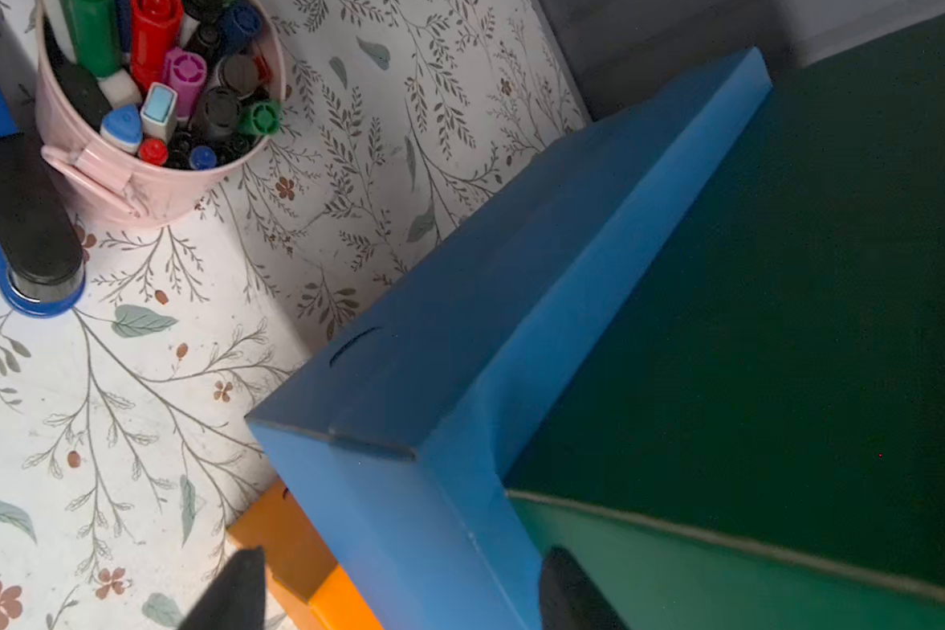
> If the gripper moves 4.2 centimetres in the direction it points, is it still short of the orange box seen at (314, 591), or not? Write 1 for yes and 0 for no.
1
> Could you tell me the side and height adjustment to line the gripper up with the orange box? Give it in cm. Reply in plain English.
Roughly 3 centimetres to the left and 12 centimetres down.
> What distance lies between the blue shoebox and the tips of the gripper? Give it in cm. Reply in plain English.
My estimate: 4 centimetres.
